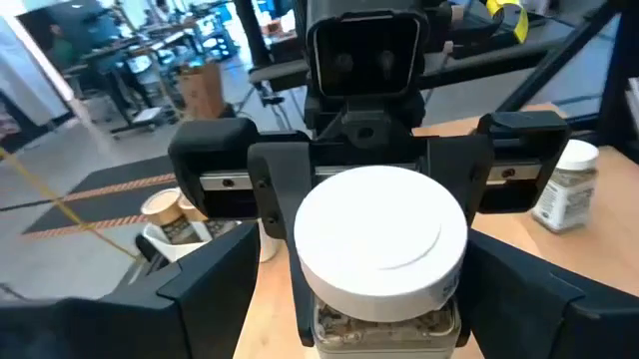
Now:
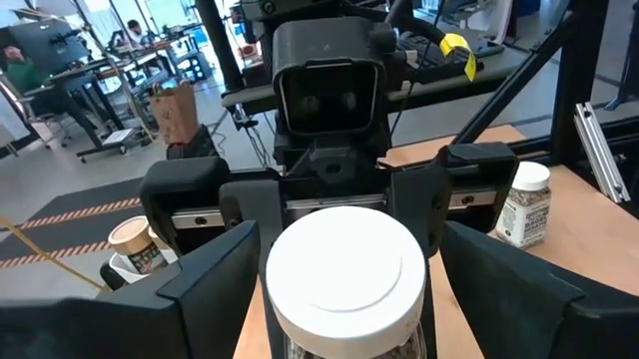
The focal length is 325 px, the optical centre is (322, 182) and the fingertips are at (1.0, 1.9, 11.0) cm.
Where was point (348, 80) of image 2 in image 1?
[387, 36]
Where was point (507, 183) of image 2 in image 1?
[554, 157]
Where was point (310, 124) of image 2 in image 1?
[342, 85]
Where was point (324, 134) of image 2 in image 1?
[358, 97]
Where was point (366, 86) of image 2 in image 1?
[406, 43]
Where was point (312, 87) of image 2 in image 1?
[347, 44]
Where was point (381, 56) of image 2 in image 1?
[424, 11]
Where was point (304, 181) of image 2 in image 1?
[334, 147]
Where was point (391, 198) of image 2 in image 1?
[426, 167]
